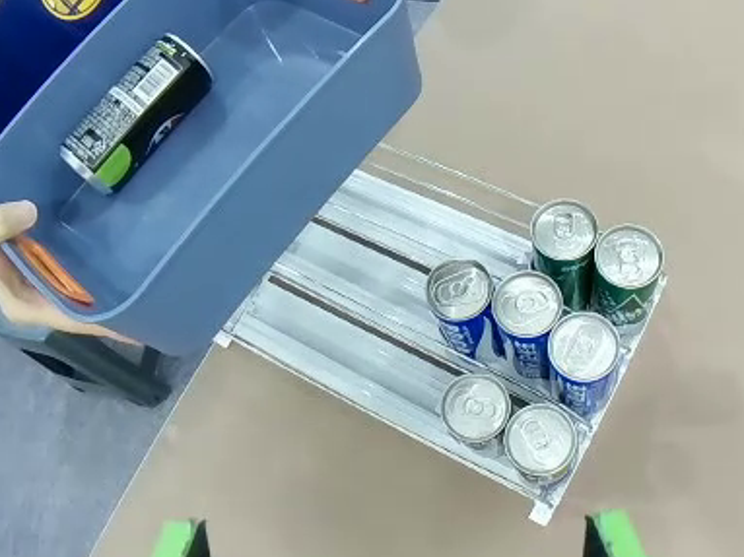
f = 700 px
<question>how wide would u say the green can at x=562, y=228 is
Answer in centimeters. Answer in a sentence.</question>
<answer>In reality, the green can at x=562, y=228 is 4.4 cm wide.</answer>
<question>How far would I have to move to get from the blue bin at x=294, y=16 to the green can at x=562, y=228 in a straight line in centimeters? Answer in a sentence.</question>
<answer>A straight line from the blue bin at x=294, y=16 to the green can at x=562, y=228 would be 26.2 cm long.</answer>
